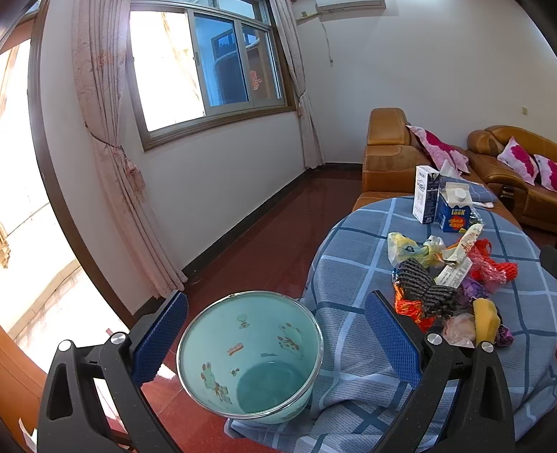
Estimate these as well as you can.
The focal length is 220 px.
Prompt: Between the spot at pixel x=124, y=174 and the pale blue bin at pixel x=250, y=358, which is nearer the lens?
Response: the pale blue bin at pixel x=250, y=358

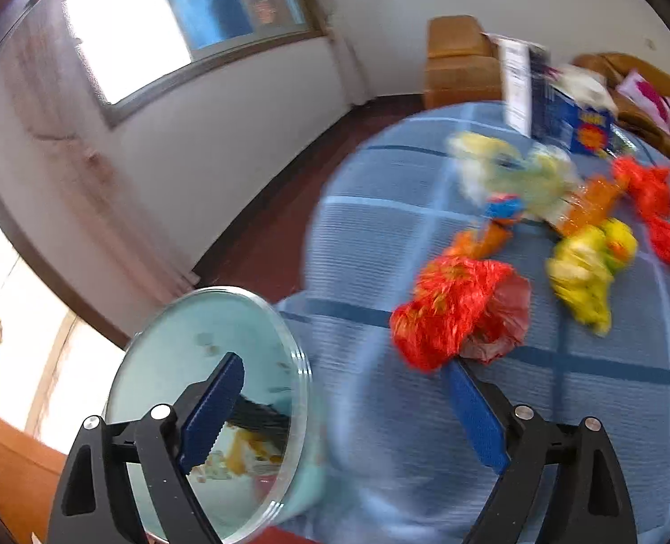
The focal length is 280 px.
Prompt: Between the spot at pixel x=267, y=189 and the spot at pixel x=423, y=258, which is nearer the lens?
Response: the spot at pixel x=423, y=258

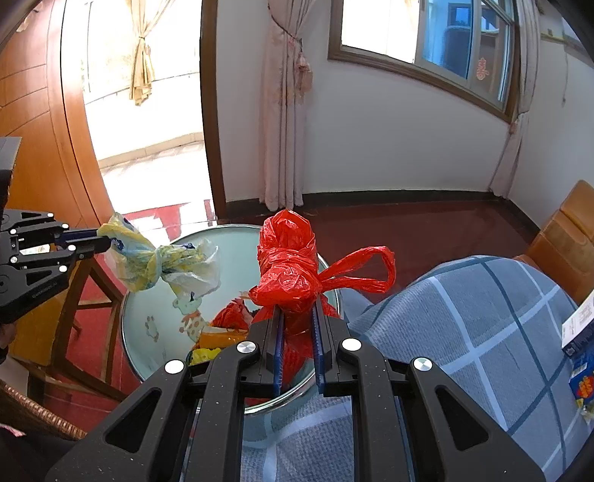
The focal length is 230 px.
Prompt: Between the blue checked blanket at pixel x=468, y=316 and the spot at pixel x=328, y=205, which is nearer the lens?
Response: the blue checked blanket at pixel x=468, y=316

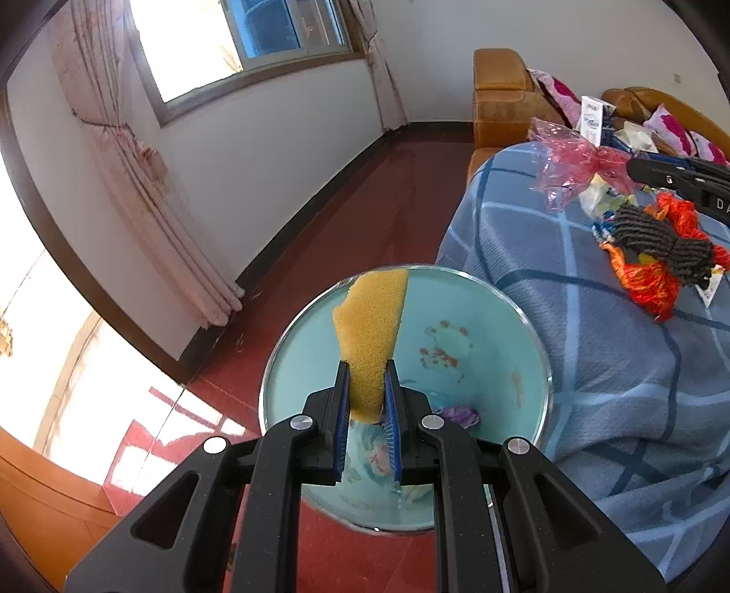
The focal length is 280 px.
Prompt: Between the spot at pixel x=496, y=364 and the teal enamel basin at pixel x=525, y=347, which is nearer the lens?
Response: the teal enamel basin at pixel x=525, y=347

